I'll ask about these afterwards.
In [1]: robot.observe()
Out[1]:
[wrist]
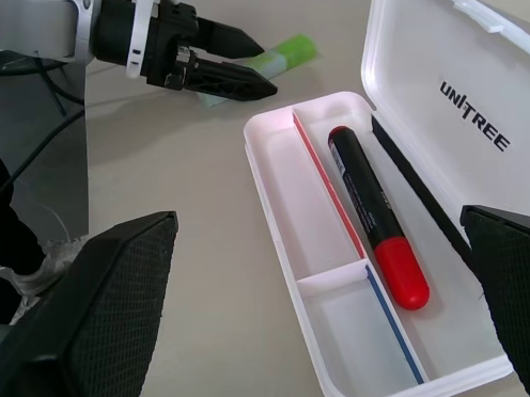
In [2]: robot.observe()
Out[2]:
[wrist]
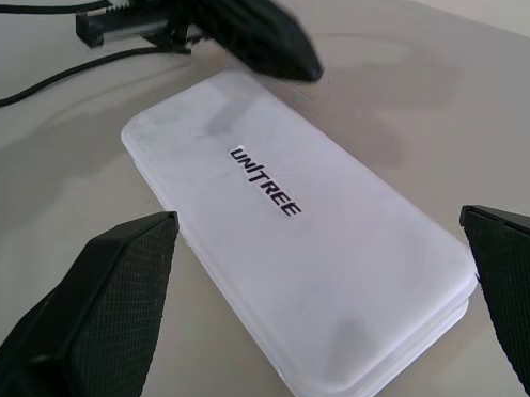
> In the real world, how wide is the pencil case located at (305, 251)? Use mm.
I'd put it at 92 millimetres.
